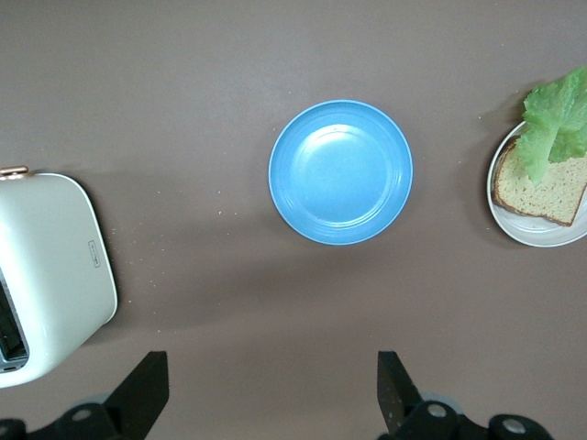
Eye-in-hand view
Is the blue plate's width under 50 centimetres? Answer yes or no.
yes
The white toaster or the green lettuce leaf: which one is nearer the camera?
the white toaster
